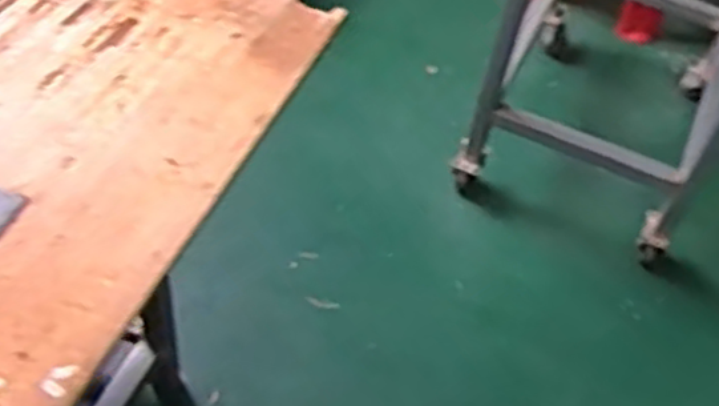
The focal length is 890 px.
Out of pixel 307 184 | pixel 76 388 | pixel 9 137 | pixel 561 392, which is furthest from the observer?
pixel 307 184

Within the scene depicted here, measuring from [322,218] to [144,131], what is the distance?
32.59 inches

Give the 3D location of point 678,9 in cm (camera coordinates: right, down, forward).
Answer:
(70.2, -42.4, 196.8)

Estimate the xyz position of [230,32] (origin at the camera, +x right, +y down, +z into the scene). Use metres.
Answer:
(-0.153, -0.202, 1.070)

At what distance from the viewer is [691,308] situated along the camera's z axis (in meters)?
1.701

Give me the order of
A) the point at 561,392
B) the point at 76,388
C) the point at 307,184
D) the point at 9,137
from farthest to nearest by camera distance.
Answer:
the point at 307,184, the point at 561,392, the point at 9,137, the point at 76,388

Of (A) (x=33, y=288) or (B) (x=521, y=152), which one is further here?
(B) (x=521, y=152)

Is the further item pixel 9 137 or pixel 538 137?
pixel 538 137

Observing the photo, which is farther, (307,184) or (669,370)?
(307,184)

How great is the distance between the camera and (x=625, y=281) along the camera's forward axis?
1.734 m

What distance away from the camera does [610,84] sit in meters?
2.187

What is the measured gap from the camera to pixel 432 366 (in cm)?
161.9

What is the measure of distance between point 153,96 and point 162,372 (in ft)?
1.844

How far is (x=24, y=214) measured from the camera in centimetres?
87.6

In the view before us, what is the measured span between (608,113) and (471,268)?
2.263ft

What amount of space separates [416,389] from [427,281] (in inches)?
8.96

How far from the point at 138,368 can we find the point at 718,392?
102.5 centimetres

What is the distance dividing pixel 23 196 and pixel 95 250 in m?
0.100

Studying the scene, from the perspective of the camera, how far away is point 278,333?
1.596 m

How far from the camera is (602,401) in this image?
1.627 meters

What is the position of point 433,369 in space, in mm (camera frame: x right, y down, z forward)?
(135, 301, 1616)

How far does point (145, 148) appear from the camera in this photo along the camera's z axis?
0.945 m

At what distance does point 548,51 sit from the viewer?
2.189 meters
